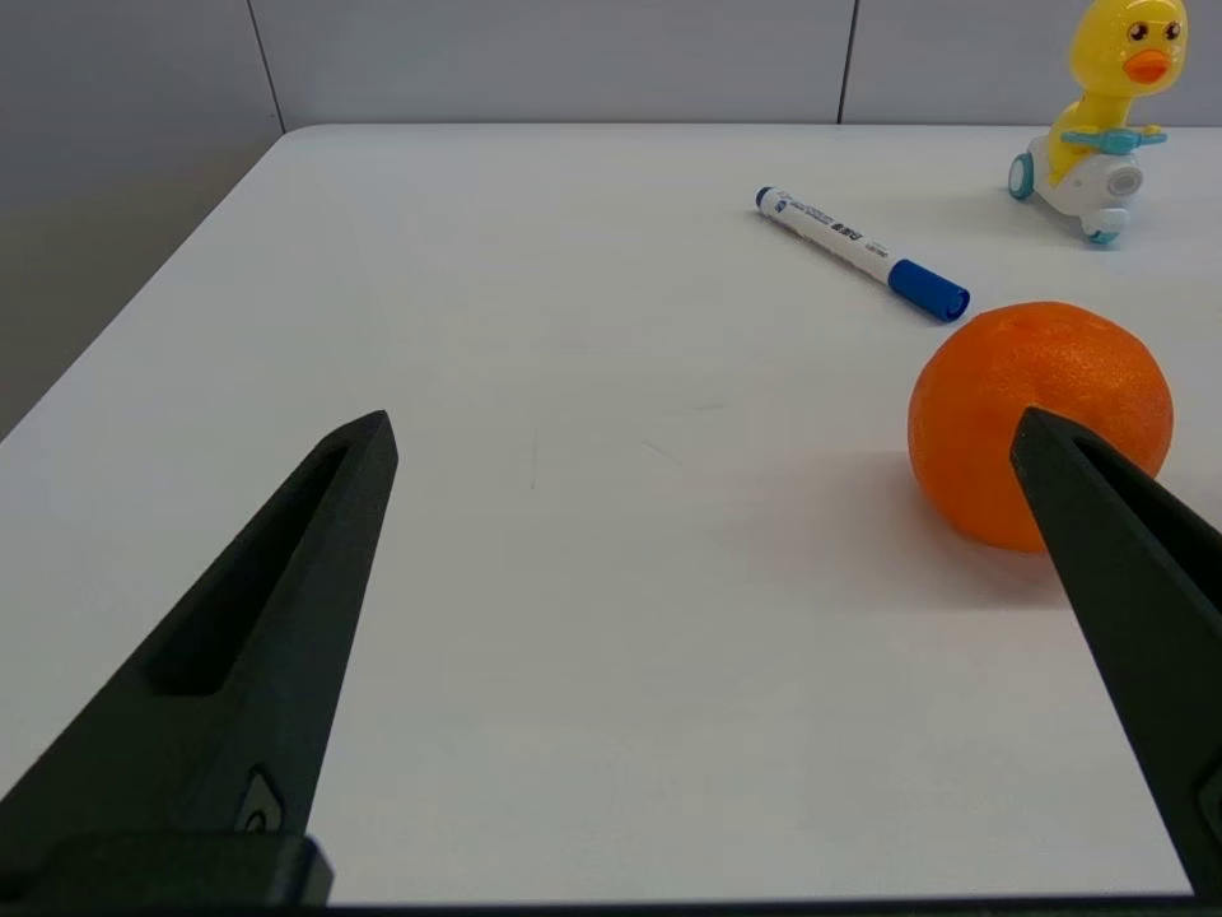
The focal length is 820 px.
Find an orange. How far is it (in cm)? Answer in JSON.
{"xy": [1040, 354], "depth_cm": 23.6}
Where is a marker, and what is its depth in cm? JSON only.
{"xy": [915, 284], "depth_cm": 38.8}
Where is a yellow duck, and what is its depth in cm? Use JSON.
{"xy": [1130, 40], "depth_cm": 40.2}
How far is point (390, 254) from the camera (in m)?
0.44
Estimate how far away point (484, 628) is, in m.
0.25
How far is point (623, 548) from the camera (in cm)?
27.6
